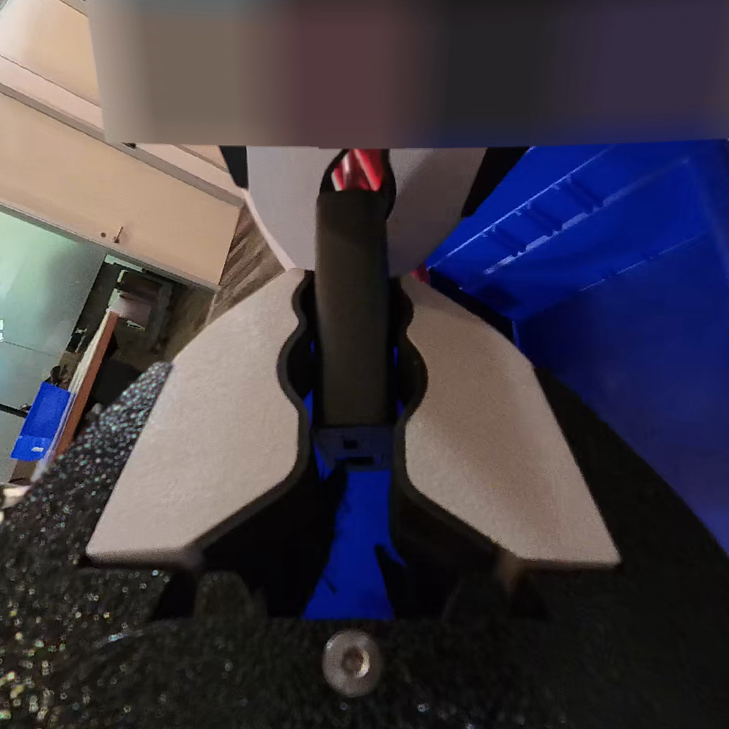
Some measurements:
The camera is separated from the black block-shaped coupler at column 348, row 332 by 4 inches.
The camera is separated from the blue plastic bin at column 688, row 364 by 10 inches.
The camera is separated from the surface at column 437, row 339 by 4 inches.
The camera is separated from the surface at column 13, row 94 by 141 inches.
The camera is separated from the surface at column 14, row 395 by 131 inches.
